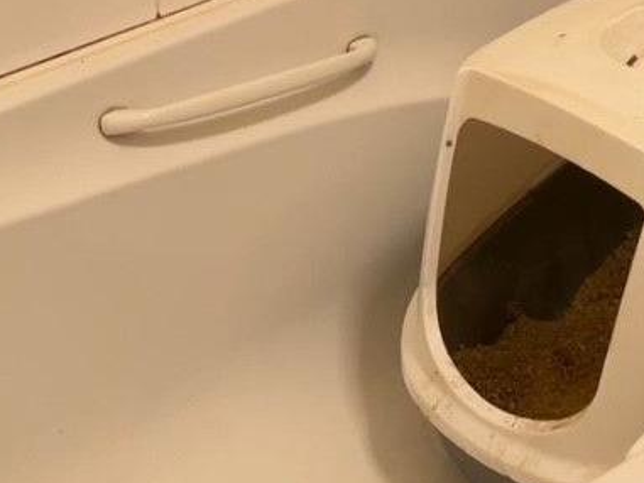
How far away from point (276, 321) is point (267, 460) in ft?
0.43

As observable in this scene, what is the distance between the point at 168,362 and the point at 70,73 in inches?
11.6

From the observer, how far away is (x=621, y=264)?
1.52 meters

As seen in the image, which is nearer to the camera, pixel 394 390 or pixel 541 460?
pixel 541 460

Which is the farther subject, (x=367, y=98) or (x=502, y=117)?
(x=367, y=98)

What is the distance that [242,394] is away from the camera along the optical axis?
1.62 metres

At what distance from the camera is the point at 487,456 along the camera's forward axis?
1.35 metres

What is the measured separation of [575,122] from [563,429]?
24cm

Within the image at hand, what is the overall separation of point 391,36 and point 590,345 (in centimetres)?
36

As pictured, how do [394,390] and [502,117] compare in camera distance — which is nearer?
[502,117]

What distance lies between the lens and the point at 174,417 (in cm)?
158

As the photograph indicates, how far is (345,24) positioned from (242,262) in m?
0.24

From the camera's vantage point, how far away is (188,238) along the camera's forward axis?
4.97ft

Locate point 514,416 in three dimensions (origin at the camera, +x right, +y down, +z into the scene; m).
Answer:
(0.16, 0.14, 1.36)

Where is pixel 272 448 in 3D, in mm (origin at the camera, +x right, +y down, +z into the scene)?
(-45, 194, 1599)

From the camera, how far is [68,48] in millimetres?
1443

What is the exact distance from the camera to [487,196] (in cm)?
146

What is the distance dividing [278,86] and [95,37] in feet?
0.54

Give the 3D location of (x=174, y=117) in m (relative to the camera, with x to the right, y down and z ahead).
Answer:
(-0.13, -0.11, 1.46)

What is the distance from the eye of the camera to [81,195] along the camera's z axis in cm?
143

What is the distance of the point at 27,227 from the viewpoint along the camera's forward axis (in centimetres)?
141
